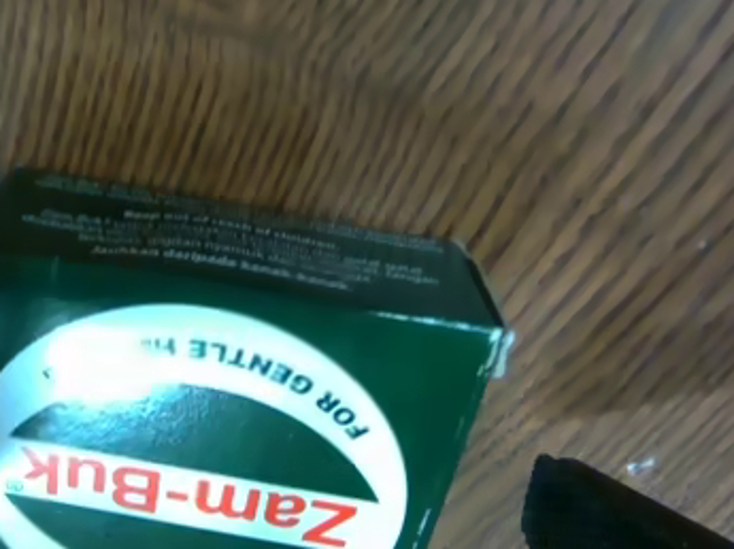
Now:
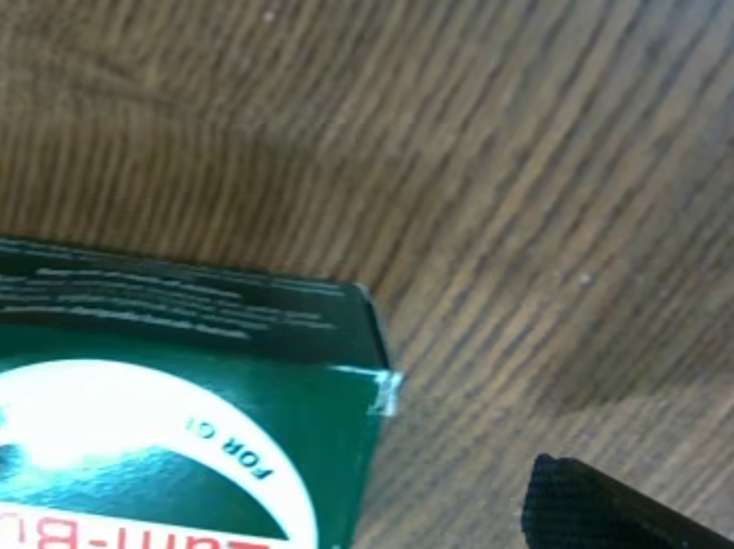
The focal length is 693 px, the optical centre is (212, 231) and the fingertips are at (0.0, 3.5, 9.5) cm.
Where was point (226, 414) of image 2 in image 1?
[323, 368]
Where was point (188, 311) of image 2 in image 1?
[285, 260]
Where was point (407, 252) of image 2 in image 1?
[509, 208]
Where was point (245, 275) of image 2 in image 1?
[337, 227]
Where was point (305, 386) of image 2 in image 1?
[409, 342]
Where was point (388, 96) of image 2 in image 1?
[505, 38]
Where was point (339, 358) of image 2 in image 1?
[447, 314]
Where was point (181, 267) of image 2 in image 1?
[269, 216]
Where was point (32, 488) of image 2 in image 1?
[114, 436]
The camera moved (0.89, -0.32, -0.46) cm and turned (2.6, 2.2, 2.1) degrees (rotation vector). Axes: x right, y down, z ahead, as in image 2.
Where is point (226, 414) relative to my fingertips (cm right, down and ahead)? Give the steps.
In image 1: (323, 368)
Lens distortion: small
Without the rotation = (323, 368) rotated by (-2.6, -2.2, -2.1) degrees = (302, 396)
Disparity in x = 302 - 226 = 76 px
Pixels from centre = 302 - 212 = 90 px
Depth = (focal length × move right - pixels from centre × move ahead) / disparity = (693 × 0.89 - 90 × (-0.46)) / 76 = (616.77 - (-41.4)) / 76 = 658.17 / 76 = 8.7 cm
Right of the camera = (x - centre x) × depth / focal length = (226 - 212) × 8.7 / 693 = 0.2 cm
Down from the camera = (y - centre y) × depth / focal length = (414 - 231) × 8.7 / 693 = 2.3 cm
From the fingertips = (right, down, depth) - fingertips = (0.2, 2.3, 8.7) - (0.0, 3.5, 9.5) = (0.2, -1.2, -0.8) cm
Is that point where the fingertips would close? maybe
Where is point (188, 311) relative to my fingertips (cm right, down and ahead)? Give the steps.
In image 1: (285, 260)
Lens distortion: small
Without the rotation = (285, 260) rotated by (-2.6, -2.2, -2.1) degrees = (260, 289)
Disparity in x = 260 - 188 = 72 px
Pixels from centre = 260 - 212 = 48 px
Depth = (focal length × move right - pixels from centre × move ahead) / disparity = (693 × 0.89 - 48 × (-0.46)) / 72 = (616.77 - (-22.08)) / 72 = 638.85 / 72 = 8.9 cm
Right of the camera = (x - centre x) × depth / focal length = (188 - 212) × 8.9 / 693 = -0.3 cm
Down from the camera = (y - centre y) × depth / focal length = (311 - 231) × 8.9 / 693 = 1.0 cm
From the fingertips = (right, down, depth) - fingertips = (-0.3, 1.0, 8.9) - (0.0, 3.5, 9.5) = (-0.3, -2.5, -0.6) cm
Is that point where the fingertips would close? no
